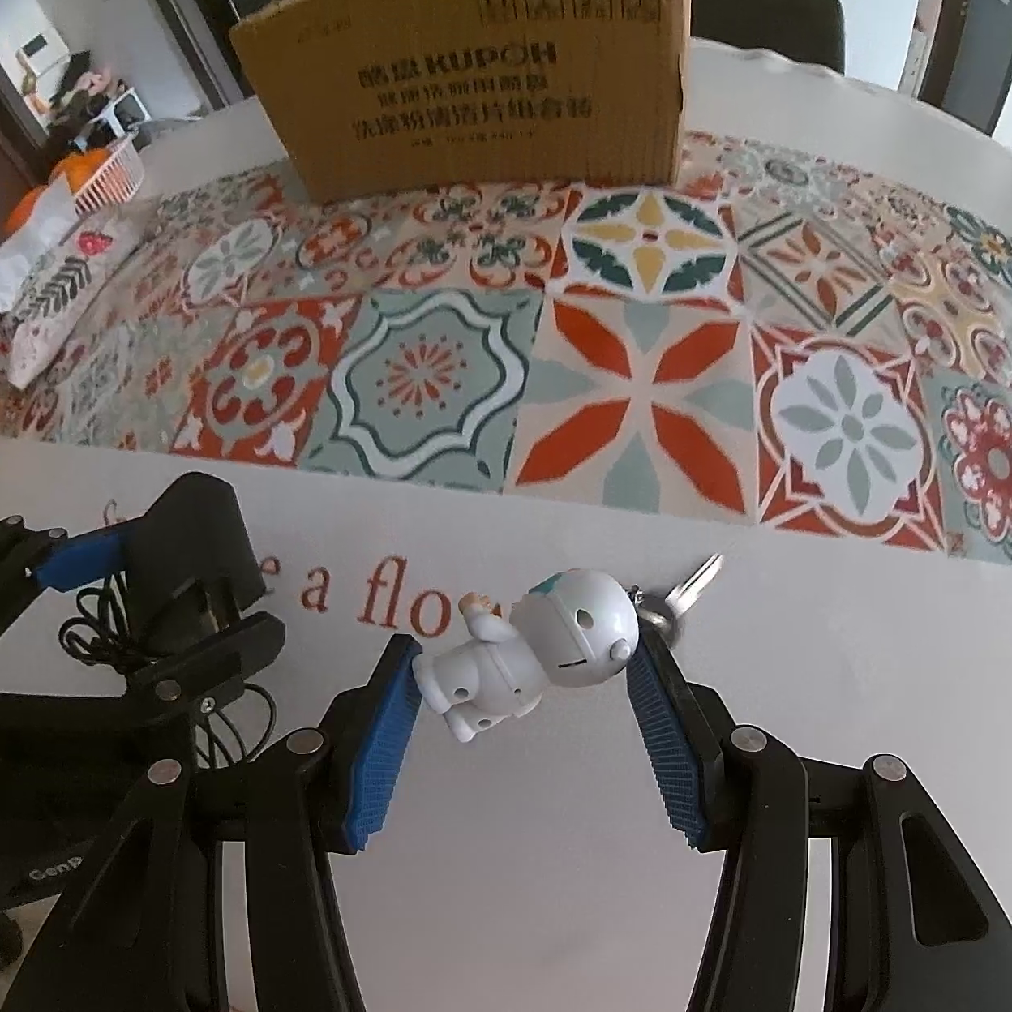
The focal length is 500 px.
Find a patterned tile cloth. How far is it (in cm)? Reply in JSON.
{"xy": [783, 340], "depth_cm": 18.7}
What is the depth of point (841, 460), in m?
0.166
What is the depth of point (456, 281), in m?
0.221
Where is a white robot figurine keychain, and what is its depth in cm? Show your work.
Position in the image: (572, 632)
Edges: (419, 689), (629, 597)
Apparent size = sqrt((629 - 419)^2 + (689 - 597)^2) = 229 px
Actual size: about 4.9 cm
Distance = focal length * actual size / apparent size = 500 * 4.9 / 229 = 10.7 cm
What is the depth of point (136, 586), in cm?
12.9
